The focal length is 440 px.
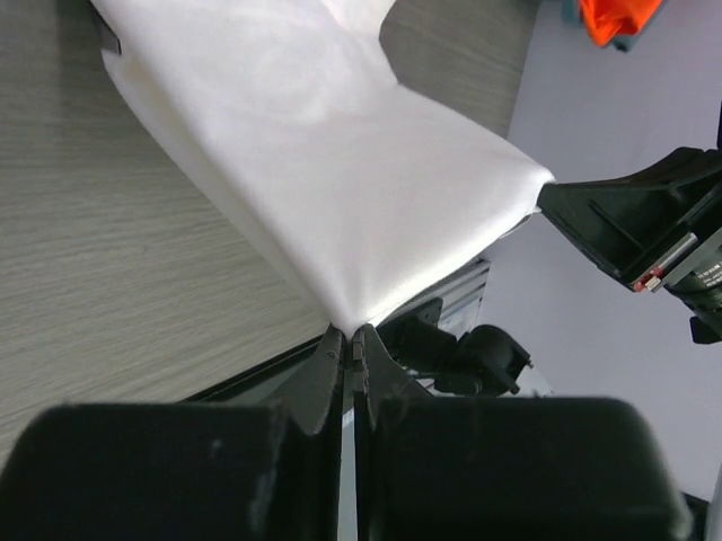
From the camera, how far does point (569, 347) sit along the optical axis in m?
0.753

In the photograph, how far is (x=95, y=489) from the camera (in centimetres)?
3.0

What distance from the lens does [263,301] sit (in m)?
0.346

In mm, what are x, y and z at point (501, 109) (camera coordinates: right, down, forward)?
(200, -234, 632)

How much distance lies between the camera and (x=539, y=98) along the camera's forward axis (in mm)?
693

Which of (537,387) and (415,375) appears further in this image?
(415,375)

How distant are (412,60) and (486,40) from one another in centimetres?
17.2

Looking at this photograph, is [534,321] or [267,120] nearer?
[267,120]

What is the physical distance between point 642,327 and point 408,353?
40.1cm

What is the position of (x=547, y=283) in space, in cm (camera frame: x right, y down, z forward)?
(31.9, 1.8, 75.9)

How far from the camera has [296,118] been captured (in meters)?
0.248

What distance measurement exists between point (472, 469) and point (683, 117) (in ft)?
2.460

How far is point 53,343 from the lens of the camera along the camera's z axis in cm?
22.5

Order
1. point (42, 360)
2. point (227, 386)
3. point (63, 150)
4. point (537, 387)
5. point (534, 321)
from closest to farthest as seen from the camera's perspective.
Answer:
point (63, 150), point (42, 360), point (227, 386), point (537, 387), point (534, 321)

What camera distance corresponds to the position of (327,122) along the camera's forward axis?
262 millimetres

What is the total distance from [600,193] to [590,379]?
1.799ft

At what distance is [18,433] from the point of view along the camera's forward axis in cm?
22.5
